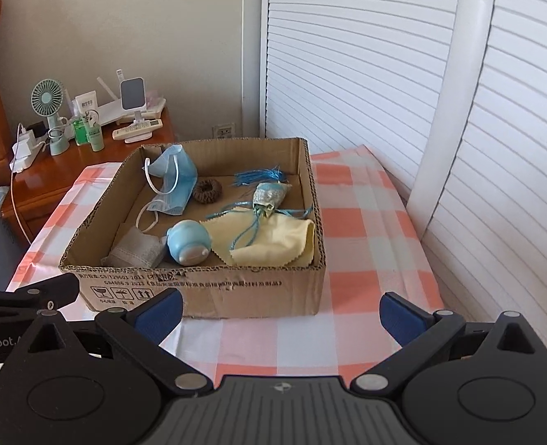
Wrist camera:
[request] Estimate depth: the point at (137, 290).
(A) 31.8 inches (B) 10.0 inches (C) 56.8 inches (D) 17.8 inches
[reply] B
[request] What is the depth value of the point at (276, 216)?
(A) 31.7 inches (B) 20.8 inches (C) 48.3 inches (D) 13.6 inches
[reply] D
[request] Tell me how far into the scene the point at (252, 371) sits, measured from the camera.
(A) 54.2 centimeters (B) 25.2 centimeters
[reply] B
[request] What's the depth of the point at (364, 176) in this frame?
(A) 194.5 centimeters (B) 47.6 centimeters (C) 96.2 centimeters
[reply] B
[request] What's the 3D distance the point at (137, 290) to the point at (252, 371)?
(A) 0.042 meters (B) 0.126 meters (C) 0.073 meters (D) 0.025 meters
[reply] B
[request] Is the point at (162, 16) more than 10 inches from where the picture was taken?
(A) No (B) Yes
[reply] B
